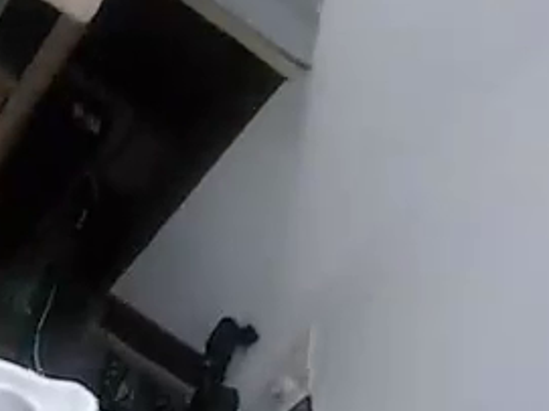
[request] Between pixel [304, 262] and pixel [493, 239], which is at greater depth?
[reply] pixel [304, 262]
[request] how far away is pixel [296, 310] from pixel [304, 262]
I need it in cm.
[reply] 8
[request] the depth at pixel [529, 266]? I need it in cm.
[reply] 99
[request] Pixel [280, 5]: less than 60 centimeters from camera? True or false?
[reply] False
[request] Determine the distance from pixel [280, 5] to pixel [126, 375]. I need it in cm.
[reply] 63
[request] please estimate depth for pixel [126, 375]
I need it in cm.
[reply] 149
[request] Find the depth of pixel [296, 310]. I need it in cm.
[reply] 138
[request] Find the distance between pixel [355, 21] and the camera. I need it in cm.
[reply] 141
